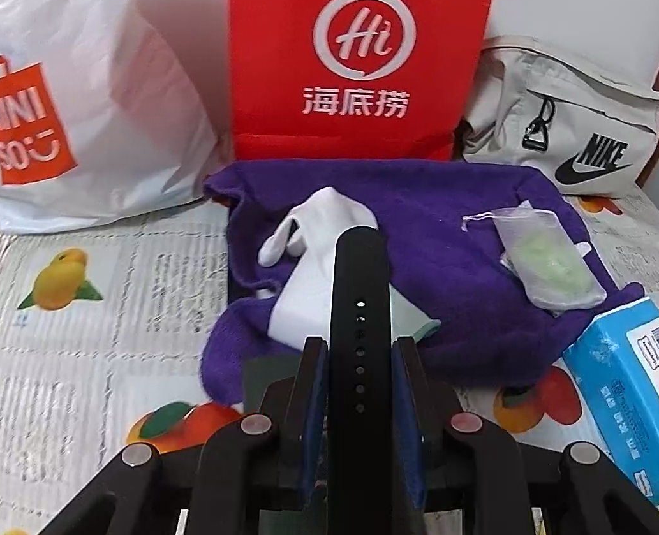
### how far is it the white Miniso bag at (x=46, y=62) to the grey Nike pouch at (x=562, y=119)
48.4cm

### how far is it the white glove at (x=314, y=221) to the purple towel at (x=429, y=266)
12.5cm

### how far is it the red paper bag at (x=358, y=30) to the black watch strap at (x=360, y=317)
25.7cm

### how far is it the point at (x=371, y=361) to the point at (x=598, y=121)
43.6cm

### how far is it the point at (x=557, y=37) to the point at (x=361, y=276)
52.4cm

